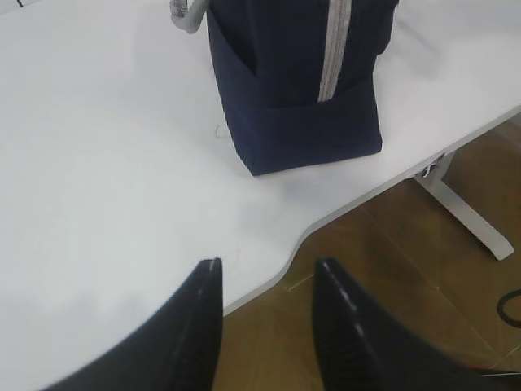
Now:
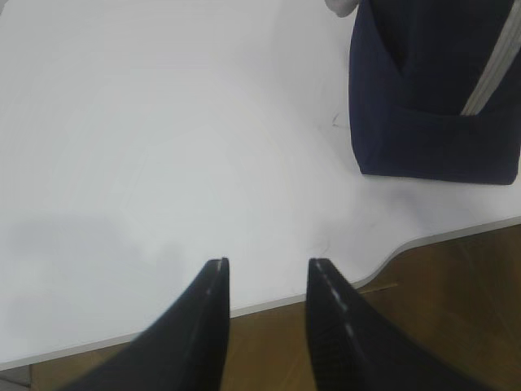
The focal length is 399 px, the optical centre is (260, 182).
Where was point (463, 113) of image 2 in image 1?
[320, 99]
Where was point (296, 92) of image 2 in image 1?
[172, 114]
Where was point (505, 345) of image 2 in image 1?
[426, 294]
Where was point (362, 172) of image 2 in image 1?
[253, 174]
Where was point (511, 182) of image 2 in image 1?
[380, 150]
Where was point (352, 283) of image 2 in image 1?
[270, 281]
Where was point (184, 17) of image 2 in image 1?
[34, 64]
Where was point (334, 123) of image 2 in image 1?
[216, 135]
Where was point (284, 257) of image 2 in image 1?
hidden
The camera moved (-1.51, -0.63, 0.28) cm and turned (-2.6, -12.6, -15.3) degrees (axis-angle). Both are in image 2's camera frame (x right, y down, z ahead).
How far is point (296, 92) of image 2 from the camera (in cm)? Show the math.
Match in image 1: (172, 114)
Lens distortion: small
Without the rotation = (172, 114) rotated by (2.6, 12.6, 15.3) degrees = (283, 88)
Parallax in x = 283 - 296 = -13 px
Pixels from centre = 283 - 260 = 23 px
Depth = (focal length * move right - pixels from centre * move ahead) / parallax = (399 * (-1.51) - 23 * 0.28) / (-13) = (-602.49 - 6.44) / (-13) = -608.93 / (-13) = 46.8 cm
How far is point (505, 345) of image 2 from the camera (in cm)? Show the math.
Match in image 1: (426, 294)
Lens distortion: small
Without the rotation = (426, 294) rotated by (2.6, 12.6, 15.3) degrees = (498, 343)
Parallax in x = 498 - 505 = -7 px, too small to triangulate
Depth by eye ≈ 97.1 cm
